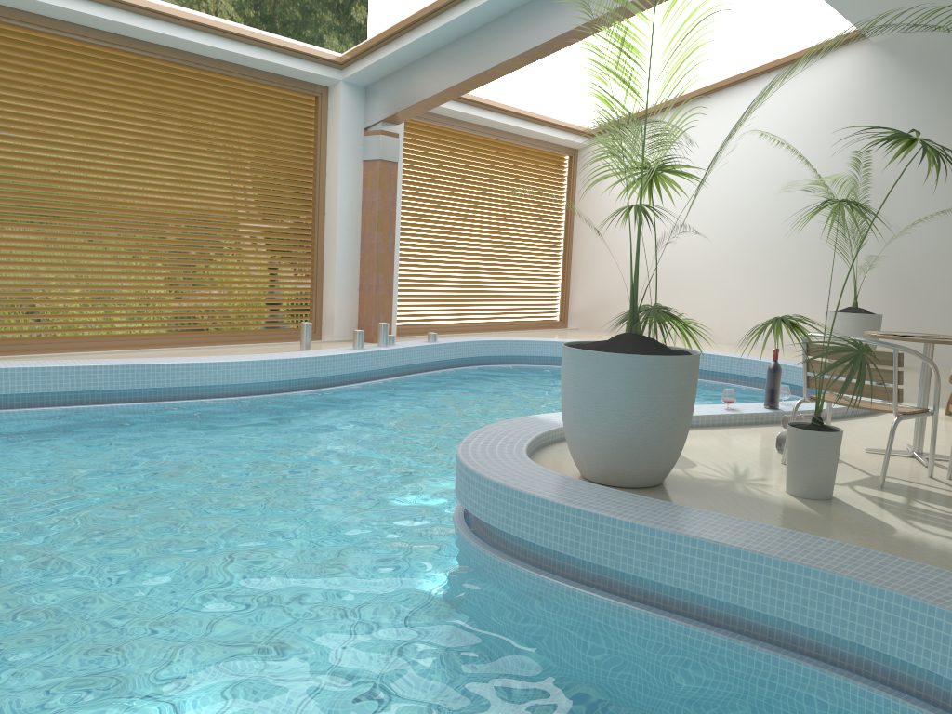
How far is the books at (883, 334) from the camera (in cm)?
487.7
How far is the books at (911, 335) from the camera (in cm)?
480.2
